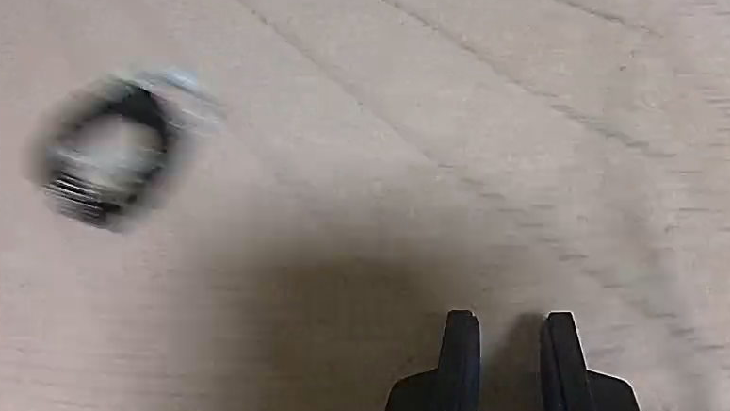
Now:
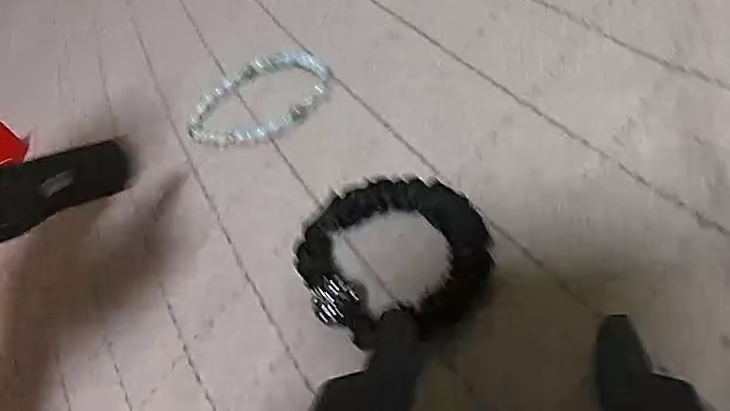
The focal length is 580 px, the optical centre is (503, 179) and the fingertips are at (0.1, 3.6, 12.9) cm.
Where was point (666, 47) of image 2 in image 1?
[585, 102]
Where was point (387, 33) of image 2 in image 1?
[272, 53]
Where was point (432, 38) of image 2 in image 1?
[324, 64]
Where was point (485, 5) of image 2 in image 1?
[386, 32]
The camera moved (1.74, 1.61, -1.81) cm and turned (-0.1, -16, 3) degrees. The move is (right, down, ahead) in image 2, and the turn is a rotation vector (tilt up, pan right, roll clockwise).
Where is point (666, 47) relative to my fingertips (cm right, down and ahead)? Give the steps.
Same point in image 1: (585, 102)
Lens distortion: small
Corrected for the turn = (585, 102) rotated by (0.1, 16, -3) degrees = (757, 85)
Shift in x = 757 - 666 = 91 px
Pixels from centre = 757 - 503 = 254 px
Depth = (focal length * move right - pixels from centre * move ahead) / shift = (580 * 1.74 - 254 * (-1.81)) / 91 = (1009.2 - (-459.74)) / 91 = 1468.94 / 91 = 16.1 cm
Right of the camera ~ 4.8 cm
Down from the camera ~ -3.9 cm
From the fingertips = (right, down, depth) - fingertips = (4.8, -3.9, 16.1) - (0.1, 3.6, 12.9) = (4.7, -7.5, 3.2) cm
Would closing now pinch that exact spot? no
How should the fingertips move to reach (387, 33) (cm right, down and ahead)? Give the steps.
Same point in image 1: (272, 53)
Lens distortion: too large to triangulate
Depth ~ 21.3 cm
Right of the camera ~ -4.4 cm
Down from the camera ~ -5.6 cm
From the fingertips = (right, down, depth) - fingertips = (-4.4, -5.6, 21.3) - (0.1, 3.6, 12.9) = (-4.5, -9.2, 8.4) cm
Would closing now pinch that exact spot? no
